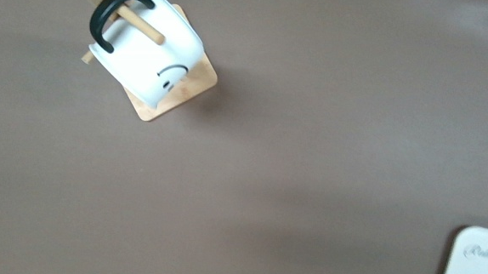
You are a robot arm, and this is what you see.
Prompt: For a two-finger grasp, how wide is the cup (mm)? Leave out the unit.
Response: 99

